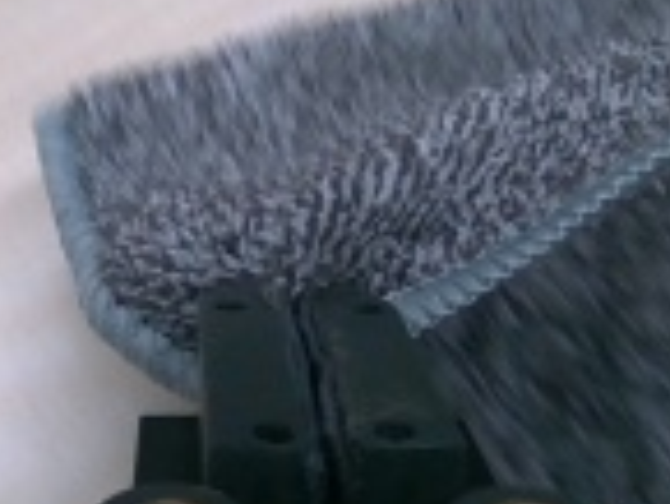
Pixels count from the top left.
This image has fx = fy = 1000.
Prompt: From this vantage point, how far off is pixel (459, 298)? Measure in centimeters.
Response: 13.2

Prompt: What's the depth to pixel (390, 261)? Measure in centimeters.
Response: 13.4

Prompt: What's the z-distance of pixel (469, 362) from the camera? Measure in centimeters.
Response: 16.8

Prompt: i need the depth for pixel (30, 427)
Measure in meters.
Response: 0.154

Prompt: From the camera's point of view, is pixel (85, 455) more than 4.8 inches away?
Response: Yep.

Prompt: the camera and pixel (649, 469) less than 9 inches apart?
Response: Yep.

